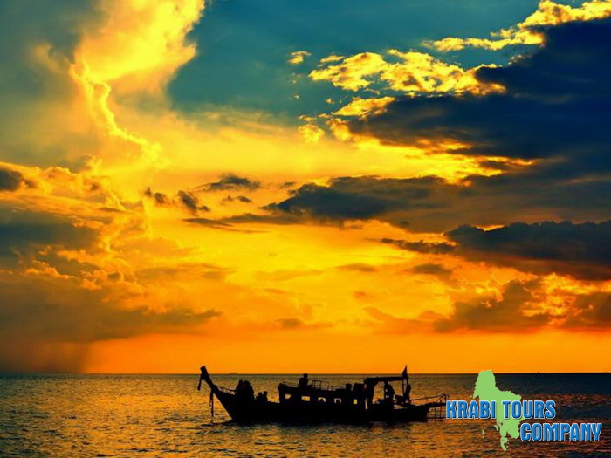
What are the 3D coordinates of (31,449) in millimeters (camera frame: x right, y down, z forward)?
(-26603, 21469, 68438)

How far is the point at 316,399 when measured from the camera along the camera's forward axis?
7950 cm

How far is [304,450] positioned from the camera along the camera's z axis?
213 ft

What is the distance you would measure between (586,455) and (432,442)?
49.7ft

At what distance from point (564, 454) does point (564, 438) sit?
42.5ft

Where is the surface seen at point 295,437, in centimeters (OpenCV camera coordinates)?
(-103, 2145, 7238)

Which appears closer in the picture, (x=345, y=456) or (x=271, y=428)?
(x=345, y=456)

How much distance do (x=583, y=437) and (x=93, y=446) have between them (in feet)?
171

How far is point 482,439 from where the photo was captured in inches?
3014

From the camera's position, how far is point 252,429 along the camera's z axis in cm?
7781

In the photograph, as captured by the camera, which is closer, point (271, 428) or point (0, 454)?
point (0, 454)

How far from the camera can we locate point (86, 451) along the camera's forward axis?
67125 mm

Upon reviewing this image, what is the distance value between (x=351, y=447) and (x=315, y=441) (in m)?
4.30

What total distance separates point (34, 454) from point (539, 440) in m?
51.2

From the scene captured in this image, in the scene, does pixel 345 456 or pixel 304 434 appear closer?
pixel 345 456

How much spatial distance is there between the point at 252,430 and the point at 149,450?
44.9ft

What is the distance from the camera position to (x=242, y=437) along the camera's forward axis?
72750mm

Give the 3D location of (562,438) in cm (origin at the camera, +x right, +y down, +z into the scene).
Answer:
(2821, 2299, 7725)

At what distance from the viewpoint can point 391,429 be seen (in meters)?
79.7

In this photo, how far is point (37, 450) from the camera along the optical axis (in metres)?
67.7

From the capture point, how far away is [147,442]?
7256 cm
